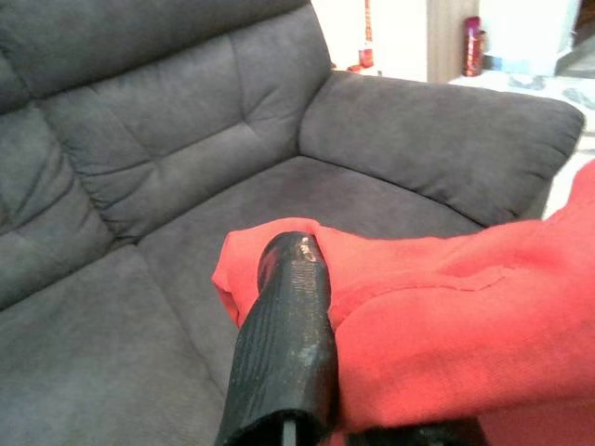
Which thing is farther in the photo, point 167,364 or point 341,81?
point 341,81

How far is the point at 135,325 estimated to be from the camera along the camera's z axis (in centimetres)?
57.6

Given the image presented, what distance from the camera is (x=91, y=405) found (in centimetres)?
47.7

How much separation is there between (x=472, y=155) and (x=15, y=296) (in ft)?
2.85

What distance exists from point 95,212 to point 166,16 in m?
0.43

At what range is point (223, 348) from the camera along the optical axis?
1.738 feet

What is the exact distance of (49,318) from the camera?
2.064 ft

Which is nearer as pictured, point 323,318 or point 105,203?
point 323,318

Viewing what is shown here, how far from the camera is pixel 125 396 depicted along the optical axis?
48.3 cm

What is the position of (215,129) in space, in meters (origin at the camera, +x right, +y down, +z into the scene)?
(-0.196, -0.207, 0.859)

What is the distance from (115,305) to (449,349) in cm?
66.9

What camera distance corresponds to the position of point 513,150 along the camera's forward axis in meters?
0.61

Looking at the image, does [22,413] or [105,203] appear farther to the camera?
[105,203]

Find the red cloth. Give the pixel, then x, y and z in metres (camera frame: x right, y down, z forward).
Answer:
[445,316], at (0.021, 0.014, 0.055)

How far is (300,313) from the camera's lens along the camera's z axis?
6.0 cm

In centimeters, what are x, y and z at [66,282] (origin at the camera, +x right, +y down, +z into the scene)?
(-44.7, 12.0, 71.2)

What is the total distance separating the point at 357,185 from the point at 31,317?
2.099 ft

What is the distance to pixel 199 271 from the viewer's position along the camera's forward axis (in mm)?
643
